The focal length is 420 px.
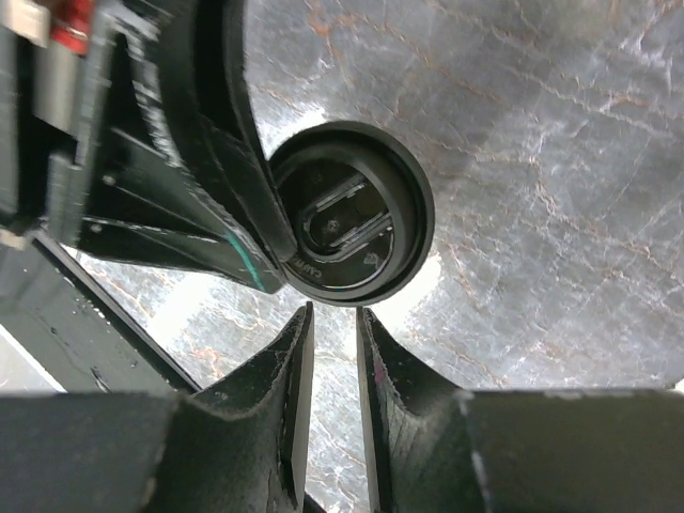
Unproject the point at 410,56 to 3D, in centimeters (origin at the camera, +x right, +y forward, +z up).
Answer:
(4.3, 25.4, 12.3)

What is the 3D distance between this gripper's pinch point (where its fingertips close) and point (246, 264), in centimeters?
4.2

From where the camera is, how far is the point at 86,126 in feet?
0.337

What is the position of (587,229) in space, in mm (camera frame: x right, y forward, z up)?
(150, 252, 17)

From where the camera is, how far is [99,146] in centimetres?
11.0

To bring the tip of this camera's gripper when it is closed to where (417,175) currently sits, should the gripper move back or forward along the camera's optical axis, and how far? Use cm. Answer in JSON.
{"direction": "forward", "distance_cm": 3.4}

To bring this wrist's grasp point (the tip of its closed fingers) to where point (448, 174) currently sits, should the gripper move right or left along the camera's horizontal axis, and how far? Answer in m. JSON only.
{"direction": "right", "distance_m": 0.071}

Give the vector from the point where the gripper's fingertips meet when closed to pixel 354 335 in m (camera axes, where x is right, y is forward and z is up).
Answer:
(0.013, 0.172, -0.039)

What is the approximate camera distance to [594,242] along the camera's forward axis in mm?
253

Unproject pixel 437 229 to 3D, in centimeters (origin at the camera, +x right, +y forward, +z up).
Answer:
(6.5, 27.9, 1.9)

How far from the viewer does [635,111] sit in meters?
0.228

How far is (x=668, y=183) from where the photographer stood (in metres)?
0.233

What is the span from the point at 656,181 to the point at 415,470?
10.04 inches

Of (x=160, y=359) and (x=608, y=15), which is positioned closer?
(x=608, y=15)

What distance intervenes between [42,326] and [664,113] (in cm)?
54.3

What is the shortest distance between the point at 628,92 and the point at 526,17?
0.229ft

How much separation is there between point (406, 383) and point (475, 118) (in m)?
0.215

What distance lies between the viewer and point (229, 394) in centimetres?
7.5

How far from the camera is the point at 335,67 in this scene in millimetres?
270

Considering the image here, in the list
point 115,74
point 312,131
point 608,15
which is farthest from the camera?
point 608,15

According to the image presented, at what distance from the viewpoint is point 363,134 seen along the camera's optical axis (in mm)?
180

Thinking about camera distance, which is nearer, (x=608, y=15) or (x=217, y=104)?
(x=217, y=104)

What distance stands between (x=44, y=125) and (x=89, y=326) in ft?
1.146

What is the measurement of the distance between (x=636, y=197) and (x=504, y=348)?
124 mm

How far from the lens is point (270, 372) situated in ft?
0.291

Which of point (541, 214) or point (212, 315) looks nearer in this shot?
point (541, 214)

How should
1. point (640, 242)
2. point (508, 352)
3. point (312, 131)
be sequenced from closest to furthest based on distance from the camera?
1. point (312, 131)
2. point (640, 242)
3. point (508, 352)
